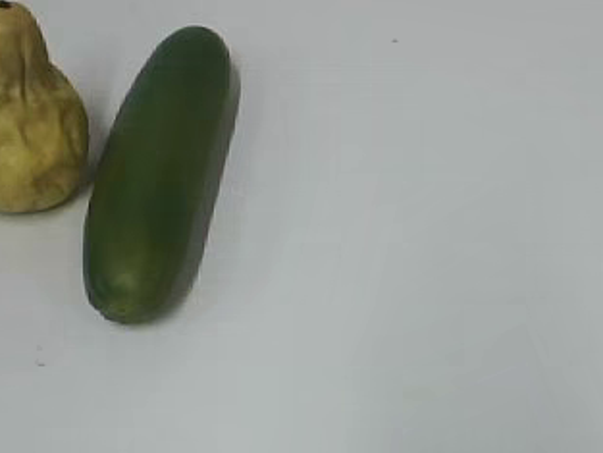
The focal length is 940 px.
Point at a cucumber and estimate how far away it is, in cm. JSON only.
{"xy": [158, 168], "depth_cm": 41.3}
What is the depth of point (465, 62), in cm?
50.6
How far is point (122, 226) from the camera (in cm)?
39.2
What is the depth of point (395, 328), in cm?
40.7
